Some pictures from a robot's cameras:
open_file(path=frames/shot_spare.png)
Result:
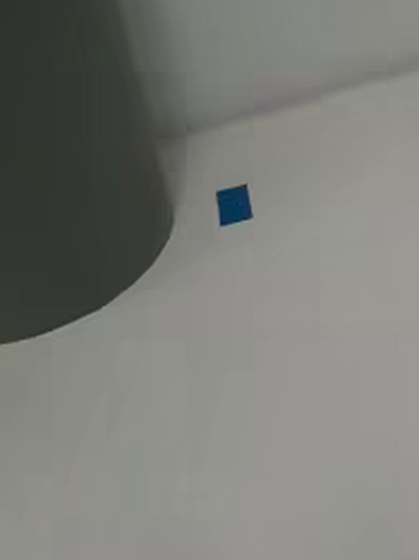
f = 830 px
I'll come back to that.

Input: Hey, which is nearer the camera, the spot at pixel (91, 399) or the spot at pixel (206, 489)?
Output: The spot at pixel (206, 489).
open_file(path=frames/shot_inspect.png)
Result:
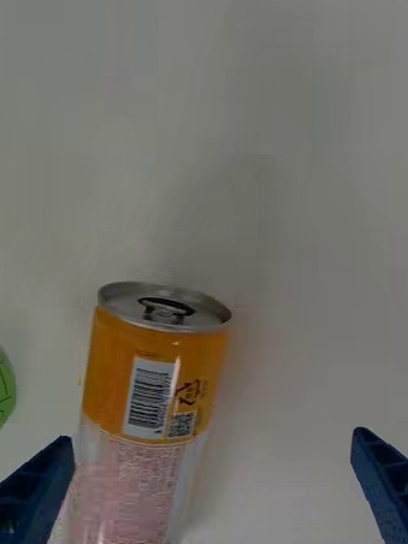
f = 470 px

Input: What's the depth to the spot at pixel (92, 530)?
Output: 7.0in.
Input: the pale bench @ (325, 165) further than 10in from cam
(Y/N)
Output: N.
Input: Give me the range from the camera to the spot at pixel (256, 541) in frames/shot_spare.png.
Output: 11.6in.
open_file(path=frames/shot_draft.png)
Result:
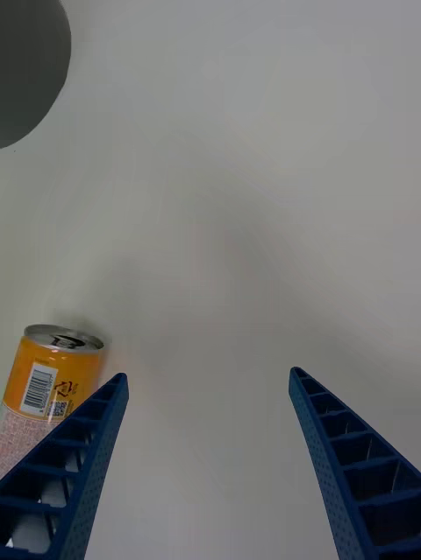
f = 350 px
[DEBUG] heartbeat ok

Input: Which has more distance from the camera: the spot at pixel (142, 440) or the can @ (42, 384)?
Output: The spot at pixel (142, 440).
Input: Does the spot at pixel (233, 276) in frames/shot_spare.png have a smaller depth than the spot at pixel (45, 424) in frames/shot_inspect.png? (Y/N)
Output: N.
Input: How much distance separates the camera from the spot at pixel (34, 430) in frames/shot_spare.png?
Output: 14.6in.
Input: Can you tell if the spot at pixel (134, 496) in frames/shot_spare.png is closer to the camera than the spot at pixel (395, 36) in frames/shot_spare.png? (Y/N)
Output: Y.
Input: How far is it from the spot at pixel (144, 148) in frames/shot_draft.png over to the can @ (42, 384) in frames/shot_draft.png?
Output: 6.9in.
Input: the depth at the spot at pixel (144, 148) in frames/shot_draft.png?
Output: 10.0in.
